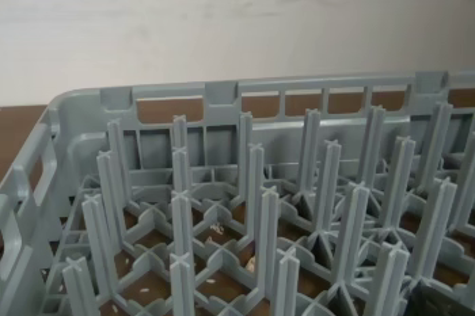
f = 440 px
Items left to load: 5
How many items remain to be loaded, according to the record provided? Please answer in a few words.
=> 5 items
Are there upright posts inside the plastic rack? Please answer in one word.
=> Yes
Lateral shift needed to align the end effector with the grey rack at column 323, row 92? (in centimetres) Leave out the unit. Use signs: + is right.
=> 12.6
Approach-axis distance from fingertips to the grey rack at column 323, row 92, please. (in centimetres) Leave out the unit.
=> 31.6
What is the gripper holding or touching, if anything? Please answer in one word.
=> Nothing
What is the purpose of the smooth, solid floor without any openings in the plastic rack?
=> The floor of the rack is not solid; it is an open lattice.
